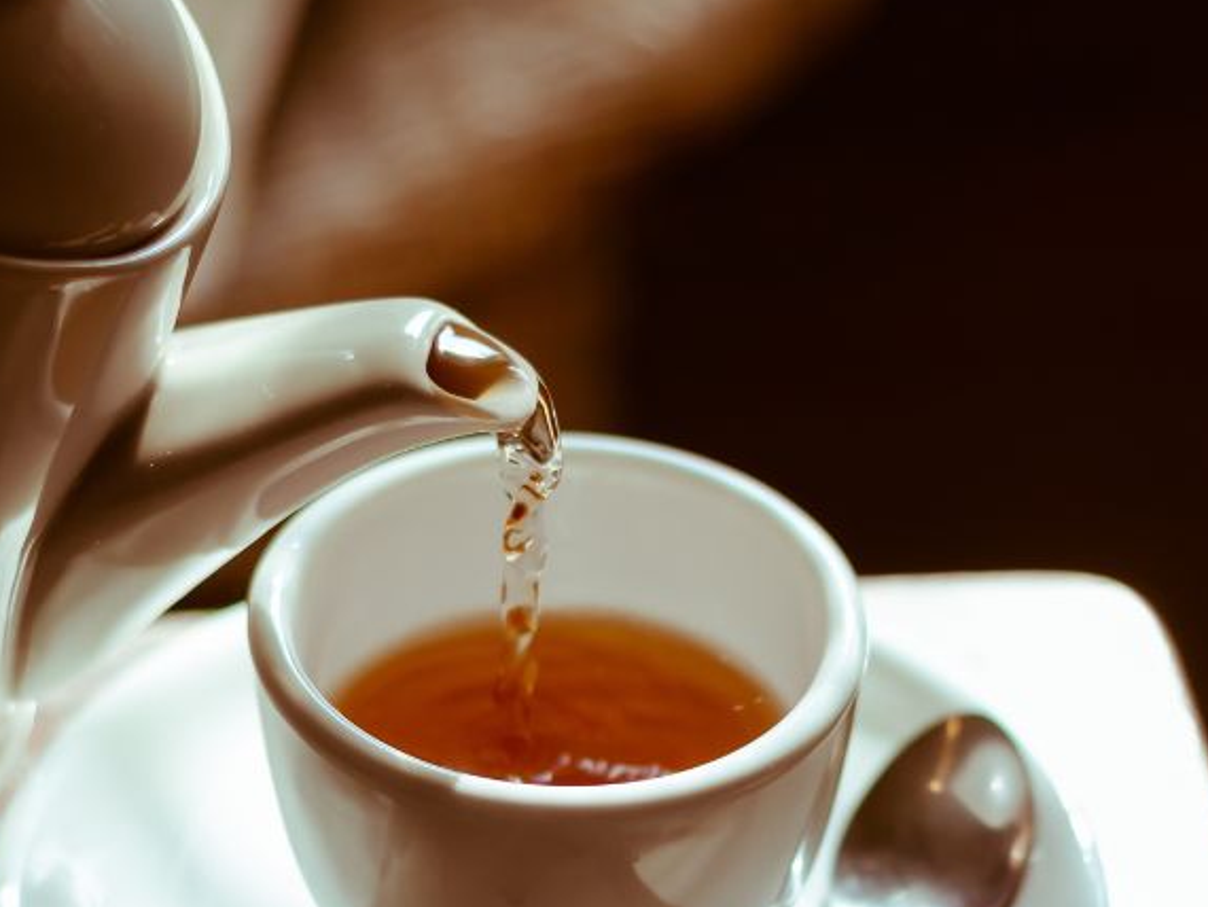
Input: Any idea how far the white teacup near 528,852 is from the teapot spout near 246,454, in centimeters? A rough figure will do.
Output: Approx. 6cm.
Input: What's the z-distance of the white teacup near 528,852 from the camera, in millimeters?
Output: Approx. 390mm.
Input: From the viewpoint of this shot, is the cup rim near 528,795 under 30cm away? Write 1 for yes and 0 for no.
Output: 0
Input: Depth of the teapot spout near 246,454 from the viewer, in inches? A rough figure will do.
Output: Approx. 16in.
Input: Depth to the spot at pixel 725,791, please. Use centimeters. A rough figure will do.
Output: Approx. 39cm.
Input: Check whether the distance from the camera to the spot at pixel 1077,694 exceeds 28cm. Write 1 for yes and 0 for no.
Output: 1
